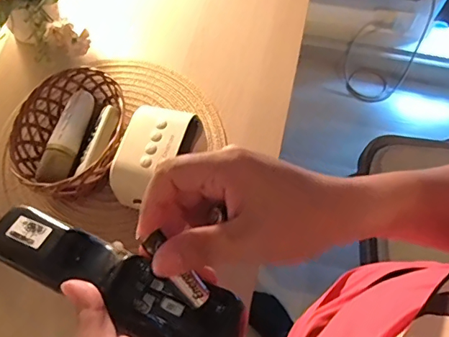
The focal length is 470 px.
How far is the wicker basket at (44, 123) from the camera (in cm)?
56.2
